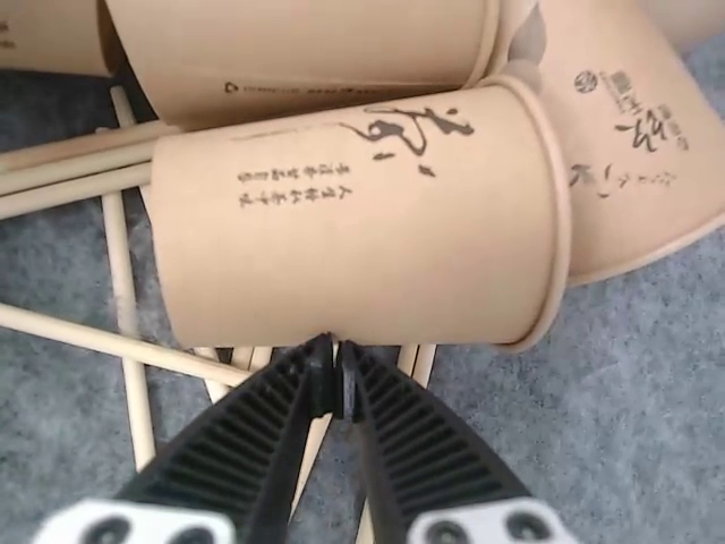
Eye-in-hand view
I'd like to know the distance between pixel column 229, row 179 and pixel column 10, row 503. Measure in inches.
About 4.3 inches.

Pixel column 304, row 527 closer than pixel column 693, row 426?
Yep.

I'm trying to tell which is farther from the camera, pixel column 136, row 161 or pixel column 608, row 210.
Pixel column 136, row 161 is further away.

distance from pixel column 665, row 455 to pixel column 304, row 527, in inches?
Roughly 5.8 inches in a straight line.

